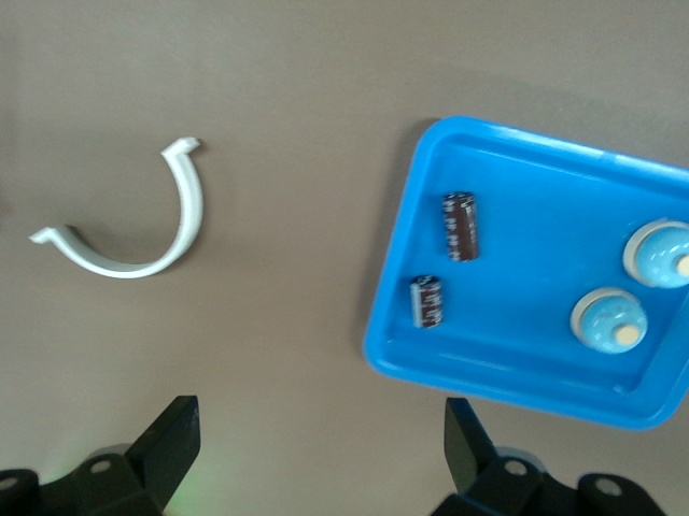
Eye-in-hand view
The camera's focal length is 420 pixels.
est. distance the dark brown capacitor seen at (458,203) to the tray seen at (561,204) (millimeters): 108
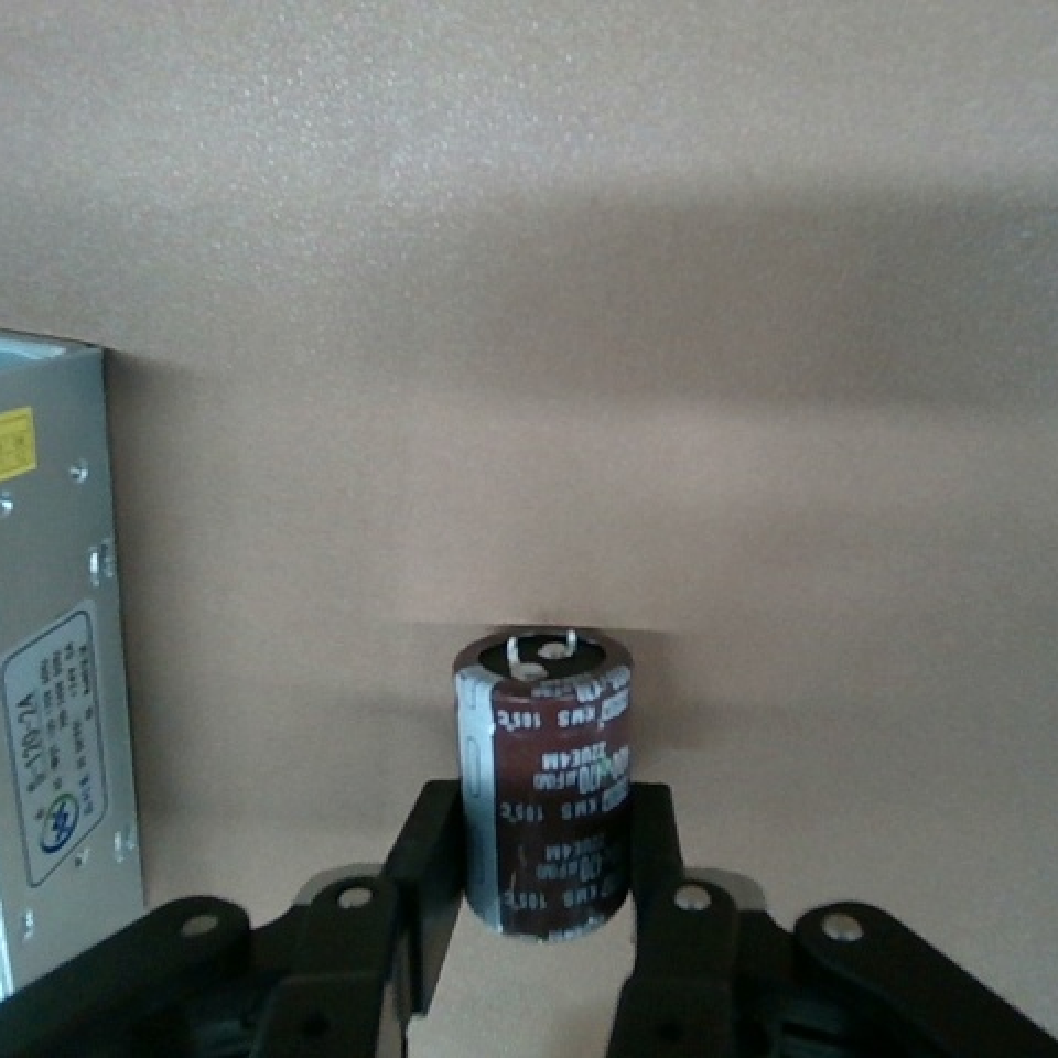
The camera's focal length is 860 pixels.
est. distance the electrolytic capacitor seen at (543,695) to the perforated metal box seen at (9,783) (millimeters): 93
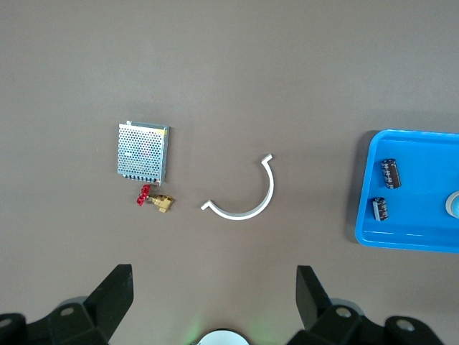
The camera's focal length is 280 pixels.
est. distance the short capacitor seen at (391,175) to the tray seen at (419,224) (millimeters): 157
